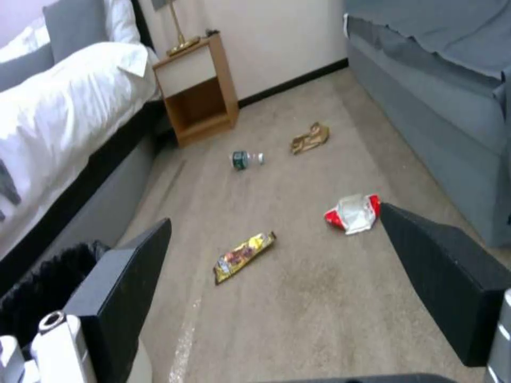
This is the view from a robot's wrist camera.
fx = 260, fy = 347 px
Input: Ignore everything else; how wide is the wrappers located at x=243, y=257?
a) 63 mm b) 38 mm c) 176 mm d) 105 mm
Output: a
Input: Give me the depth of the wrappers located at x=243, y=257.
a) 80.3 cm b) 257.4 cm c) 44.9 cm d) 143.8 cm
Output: a
